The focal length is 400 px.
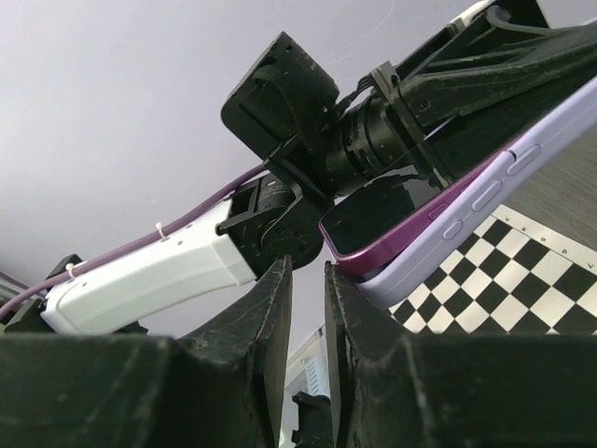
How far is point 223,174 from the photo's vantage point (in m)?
0.66

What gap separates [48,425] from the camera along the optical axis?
3.1 cm

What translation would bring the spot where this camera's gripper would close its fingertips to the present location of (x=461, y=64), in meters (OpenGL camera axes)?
(0.070, 0.089, -0.029)

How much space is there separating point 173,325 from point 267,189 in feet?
1.83

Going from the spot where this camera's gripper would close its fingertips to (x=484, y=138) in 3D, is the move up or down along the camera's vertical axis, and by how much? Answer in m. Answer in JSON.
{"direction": "up", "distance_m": 0.055}

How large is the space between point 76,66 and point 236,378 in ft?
2.10

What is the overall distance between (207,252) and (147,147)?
0.39 metres

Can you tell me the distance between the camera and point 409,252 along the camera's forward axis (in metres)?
0.12

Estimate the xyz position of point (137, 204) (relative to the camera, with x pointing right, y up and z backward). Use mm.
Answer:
(-262, 31, -669)

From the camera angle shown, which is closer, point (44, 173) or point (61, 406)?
point (61, 406)

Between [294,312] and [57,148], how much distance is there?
19.30 inches

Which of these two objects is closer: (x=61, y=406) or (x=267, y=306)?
(x=61, y=406)

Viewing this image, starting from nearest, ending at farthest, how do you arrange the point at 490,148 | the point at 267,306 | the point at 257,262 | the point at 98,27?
the point at 267,306 < the point at 490,148 < the point at 257,262 < the point at 98,27

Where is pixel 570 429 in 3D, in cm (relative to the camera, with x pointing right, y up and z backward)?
(2.0, -1.5, -2.9)

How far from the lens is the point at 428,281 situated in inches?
25.00

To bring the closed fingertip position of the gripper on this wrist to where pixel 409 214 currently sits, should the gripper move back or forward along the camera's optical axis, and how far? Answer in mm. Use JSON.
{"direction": "back", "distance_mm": 23}

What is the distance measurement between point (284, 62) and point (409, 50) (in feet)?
1.38

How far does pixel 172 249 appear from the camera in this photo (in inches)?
12.23

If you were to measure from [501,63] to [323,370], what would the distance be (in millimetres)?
660

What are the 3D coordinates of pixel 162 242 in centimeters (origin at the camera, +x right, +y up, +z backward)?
(-10.8, -1.5, -32.7)

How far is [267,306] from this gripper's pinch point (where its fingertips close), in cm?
5.0

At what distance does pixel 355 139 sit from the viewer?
250 mm

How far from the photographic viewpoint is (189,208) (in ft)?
2.23

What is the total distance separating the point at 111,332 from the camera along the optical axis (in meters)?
0.35

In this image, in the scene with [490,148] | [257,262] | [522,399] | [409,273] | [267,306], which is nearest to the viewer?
[522,399]

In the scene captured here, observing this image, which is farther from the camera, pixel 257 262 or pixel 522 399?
pixel 257 262

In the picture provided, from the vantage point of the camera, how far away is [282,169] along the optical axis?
278 millimetres
